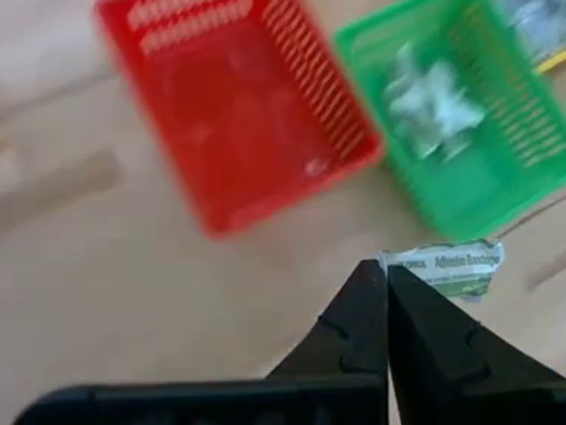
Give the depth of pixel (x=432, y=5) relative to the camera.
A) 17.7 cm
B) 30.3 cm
B)

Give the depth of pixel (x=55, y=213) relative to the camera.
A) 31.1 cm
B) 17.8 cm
A)

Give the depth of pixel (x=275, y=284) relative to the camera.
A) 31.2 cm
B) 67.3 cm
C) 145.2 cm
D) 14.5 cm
A)

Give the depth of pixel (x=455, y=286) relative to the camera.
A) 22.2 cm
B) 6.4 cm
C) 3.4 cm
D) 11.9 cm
D)

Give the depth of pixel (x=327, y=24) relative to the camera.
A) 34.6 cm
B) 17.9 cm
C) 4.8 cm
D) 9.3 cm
A)

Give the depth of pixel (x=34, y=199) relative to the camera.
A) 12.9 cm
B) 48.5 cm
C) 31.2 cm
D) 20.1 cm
C)

